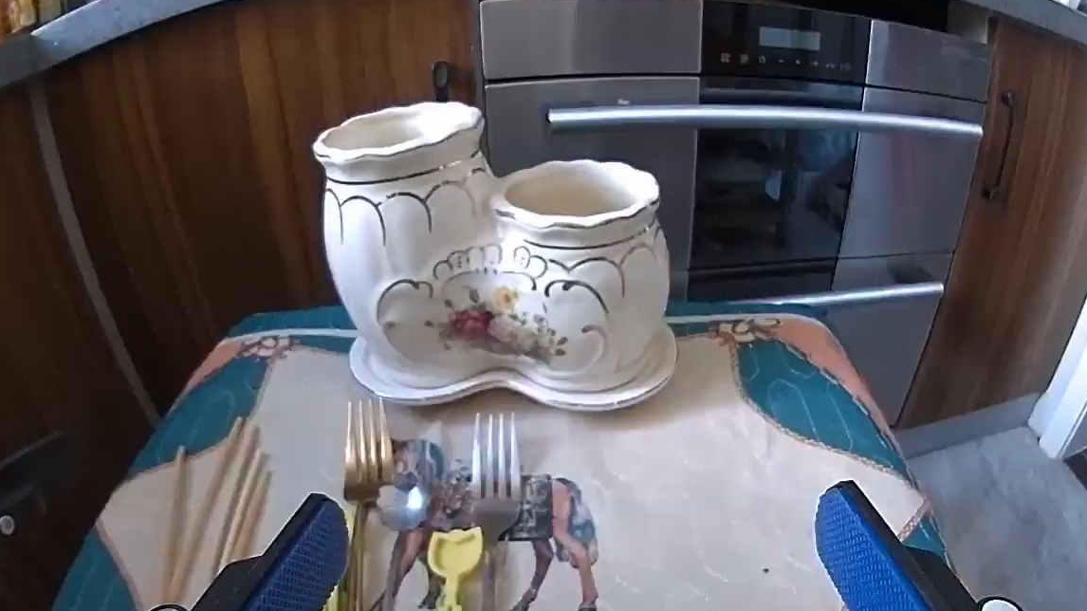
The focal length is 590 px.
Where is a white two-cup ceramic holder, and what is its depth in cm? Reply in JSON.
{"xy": [499, 267], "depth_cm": 26.4}
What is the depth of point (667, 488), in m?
0.27
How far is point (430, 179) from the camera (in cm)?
24.4
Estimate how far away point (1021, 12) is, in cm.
46.4
